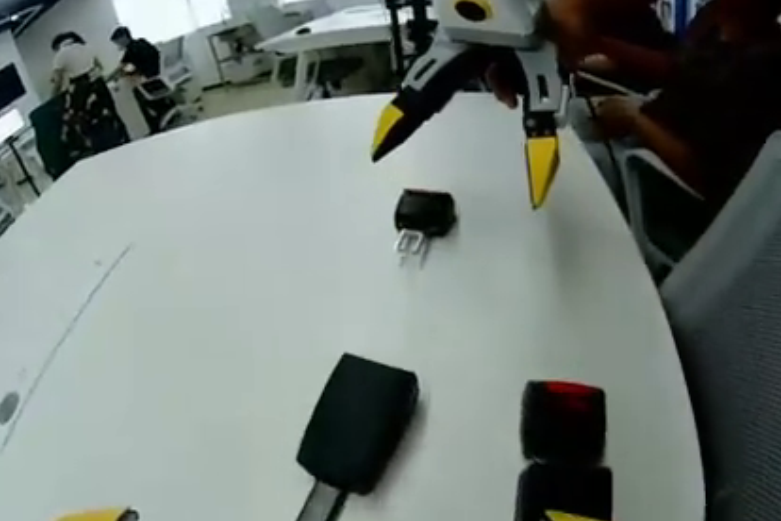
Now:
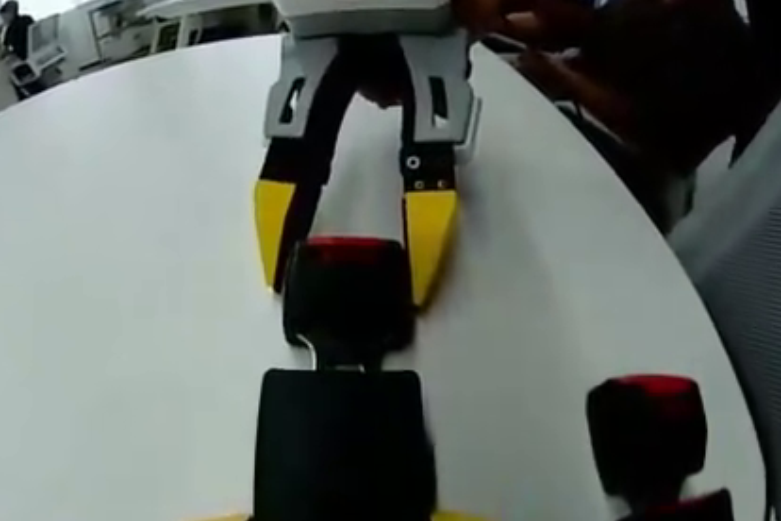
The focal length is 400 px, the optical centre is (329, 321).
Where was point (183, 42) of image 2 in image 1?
[302, 74]
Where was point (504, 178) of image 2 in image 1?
[525, 240]
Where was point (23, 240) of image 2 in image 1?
[183, 261]
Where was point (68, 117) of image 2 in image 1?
[208, 162]
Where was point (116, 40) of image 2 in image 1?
[237, 64]
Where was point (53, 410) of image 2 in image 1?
[206, 367]
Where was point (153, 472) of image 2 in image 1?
[263, 404]
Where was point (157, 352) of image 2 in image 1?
[275, 340]
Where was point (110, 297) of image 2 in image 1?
[248, 306]
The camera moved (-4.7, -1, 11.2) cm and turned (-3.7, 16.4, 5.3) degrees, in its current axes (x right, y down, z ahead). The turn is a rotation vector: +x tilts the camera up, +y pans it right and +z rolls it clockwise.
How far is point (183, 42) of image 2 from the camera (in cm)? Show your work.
Match in image 1: (302, 74)
Lens distortion: too large to triangulate
Depth ≈ 153.4 cm
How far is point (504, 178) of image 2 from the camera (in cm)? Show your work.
Match in image 1: (525, 240)
Lens distortion: too large to triangulate
Depth ≈ 23.4 cm
